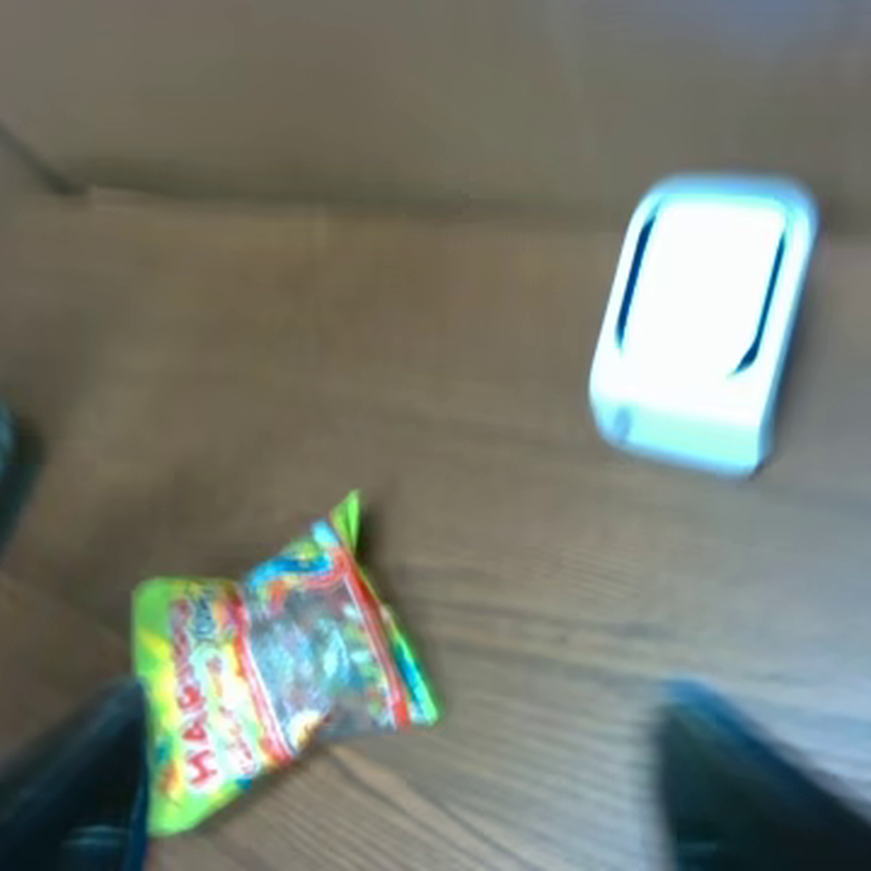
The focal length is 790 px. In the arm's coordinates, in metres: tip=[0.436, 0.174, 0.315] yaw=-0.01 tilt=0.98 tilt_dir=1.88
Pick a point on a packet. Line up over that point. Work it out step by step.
Packet: pixel (274, 661)
Spot straight below the gripper: (699, 811)
Offset right in the picture ~ -0.219 m
Offset up in the picture ~ 0.080 m
Picture right, in the arm's axes = (cos(yaw), sin(yaw)) = (cos(-0.01), sin(-0.01)) = (1.000, -0.010)
Picture up, in the arm's axes = (-sin(yaw), cos(yaw)) = (0.010, 1.000)
Move = offset right * picture right + offset up * picture up = -0.219 * (1.000, -0.010) + 0.080 * (0.010, 1.000) = (-0.218, 0.082) m
Target = tip + move = (0.436, 0.174) + (-0.218, 0.082) = (0.218, 0.256) m
Length of the move = sqrt((-0.218)**2 + 0.082**2) = 0.233 m
Lined up before moving (within 0.02 m)? 0.233 >= 0.02, so no
